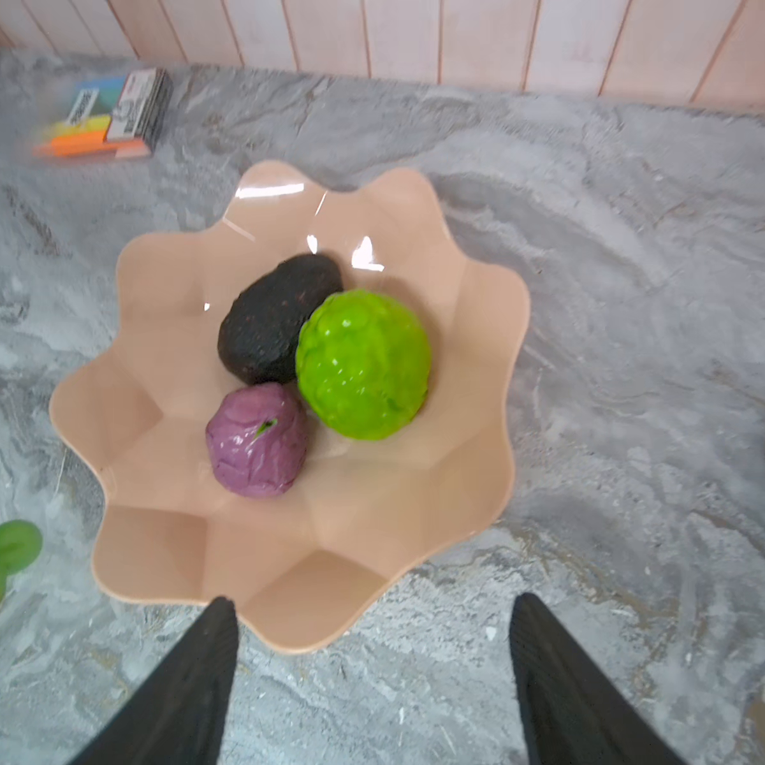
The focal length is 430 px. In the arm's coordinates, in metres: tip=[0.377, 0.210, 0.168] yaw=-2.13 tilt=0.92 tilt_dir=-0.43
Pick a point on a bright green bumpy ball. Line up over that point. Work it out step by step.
Bright green bumpy ball: at (362, 349)
Spot straight below the gripper: (410, 600)
Gap right in the picture ≈ -0.013 m
Gap up in the picture ≈ 0.104 m
Picture right, in the arm's axes = (cos(yaw), sin(yaw)) = (cos(-2.13), sin(-2.13)) = (-0.531, -0.848)
Picture up, in the arm's axes = (-sin(yaw), cos(yaw)) = (0.848, -0.531)
Move = gap right · picture right + gap up · picture up = -0.013 · (-0.531, -0.848) + 0.104 · (0.848, -0.531) = (0.095, -0.044) m
New position = tip + move = (0.377, 0.210) + (0.095, -0.044) = (0.472, 0.166) m
Length of the move = √(0.095² + (-0.044)²) = 0.105 m
Lined up to begin with (within 0.02 m)? 0.105 ≥ 0.02, so no
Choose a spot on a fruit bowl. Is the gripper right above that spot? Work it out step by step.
Fruit bowl: at (306, 553)
Spot straight below the gripper: (410, 600)
Gap right in the picture ≈ -0.050 m
Gap up in the picture ≈ 0.022 m
Picture right, in the arm's axes = (cos(yaw), sin(yaw)) = (cos(-2.13), sin(-2.13)) = (-0.531, -0.848)
Picture up, in the arm's axes = (-sin(yaw), cos(yaw)) = (0.848, -0.531)
Move = gap right · picture right + gap up · picture up = -0.050 · (-0.531, -0.848) + 0.022 · (0.848, -0.531) = (0.045, 0.031) m
New position = tip + move = (0.377, 0.210) + (0.045, 0.031) = (0.422, 0.241) m
Length of the move = √(0.045² + 0.031²) = 0.055 m
Lined up (within 0.02 m)? 0.055 ≥ 0.02, so no
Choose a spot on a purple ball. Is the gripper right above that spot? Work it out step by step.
Purple ball: at (255, 428)
Spot straight below the gripper: (410, 600)
Gap right in the picture ≈ -0.070 m
Gap up in the picture ≈ 0.076 m
Picture right, in the arm's axes = (cos(yaw), sin(yaw)) = (cos(-2.13), sin(-2.13)) = (-0.531, -0.848)
Picture up, in the arm's axes = (-sin(yaw), cos(yaw)) = (0.848, -0.531)
Move = gap right · picture right + gap up · picture up = -0.070 · (-0.531, -0.848) + 0.076 · (0.848, -0.531) = (0.102, 0.019) m
New position = tip + move = (0.377, 0.210) + (0.102, 0.019) = (0.479, 0.229) m
Length of the move = √(0.102² + 0.019²) = 0.104 m
Lined up (within 0.02 m)? 0.104 ≥ 0.02, so no
